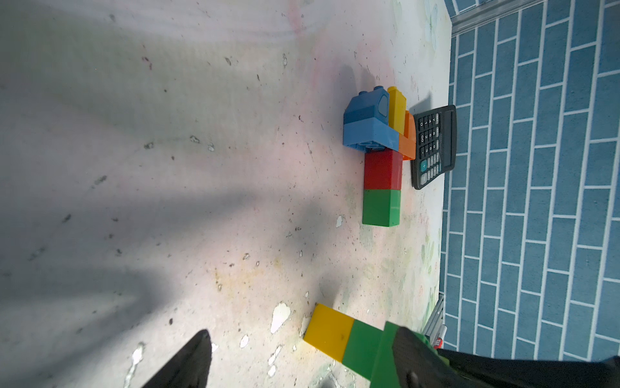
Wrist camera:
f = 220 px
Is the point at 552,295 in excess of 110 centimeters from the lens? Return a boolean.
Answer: False
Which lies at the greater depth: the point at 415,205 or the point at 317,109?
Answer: point at 415,205
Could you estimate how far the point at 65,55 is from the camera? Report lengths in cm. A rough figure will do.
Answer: 8
